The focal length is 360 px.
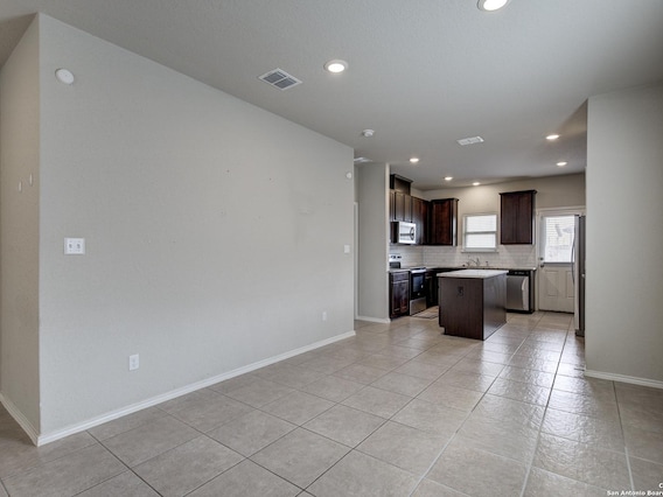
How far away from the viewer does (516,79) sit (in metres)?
3.30

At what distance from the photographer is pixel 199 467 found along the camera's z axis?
85.3 inches

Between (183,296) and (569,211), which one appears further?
(569,211)

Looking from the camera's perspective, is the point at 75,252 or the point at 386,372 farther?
the point at 386,372

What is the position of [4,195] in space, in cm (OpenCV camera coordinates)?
(-280, -45, 311)

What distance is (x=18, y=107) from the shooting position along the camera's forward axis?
2.81 metres

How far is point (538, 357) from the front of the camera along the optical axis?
170 inches

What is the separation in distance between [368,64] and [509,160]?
13.8ft

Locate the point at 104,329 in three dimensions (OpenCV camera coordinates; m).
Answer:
(-1.73, 0.62, 2.76)

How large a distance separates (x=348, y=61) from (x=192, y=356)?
295 centimetres

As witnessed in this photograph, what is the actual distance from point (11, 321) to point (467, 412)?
3748mm

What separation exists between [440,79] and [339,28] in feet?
3.95

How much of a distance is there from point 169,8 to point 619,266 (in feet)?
14.5

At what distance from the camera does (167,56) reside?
9.78 ft

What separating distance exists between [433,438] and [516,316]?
18.1ft

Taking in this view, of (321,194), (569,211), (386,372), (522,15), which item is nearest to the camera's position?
(522,15)

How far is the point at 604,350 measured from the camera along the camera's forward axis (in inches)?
142

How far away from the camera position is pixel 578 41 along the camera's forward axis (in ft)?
8.81

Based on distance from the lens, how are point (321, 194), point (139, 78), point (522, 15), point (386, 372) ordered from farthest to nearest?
point (321, 194)
point (386, 372)
point (139, 78)
point (522, 15)

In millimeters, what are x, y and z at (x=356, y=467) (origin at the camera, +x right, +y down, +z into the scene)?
(149, 1305, 2149)

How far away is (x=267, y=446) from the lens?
239 cm

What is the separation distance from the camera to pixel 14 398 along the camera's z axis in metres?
2.90

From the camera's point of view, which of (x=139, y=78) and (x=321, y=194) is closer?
(x=139, y=78)
